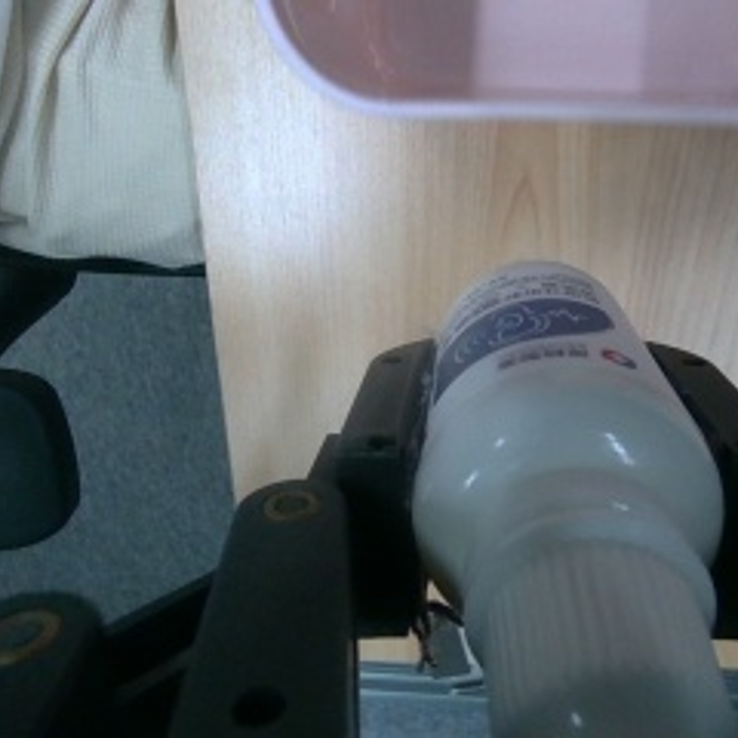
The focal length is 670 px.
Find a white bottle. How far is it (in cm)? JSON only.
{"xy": [567, 505], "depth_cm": 6.3}
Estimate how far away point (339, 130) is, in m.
0.25
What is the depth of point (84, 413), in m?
0.96
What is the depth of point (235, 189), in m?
0.26
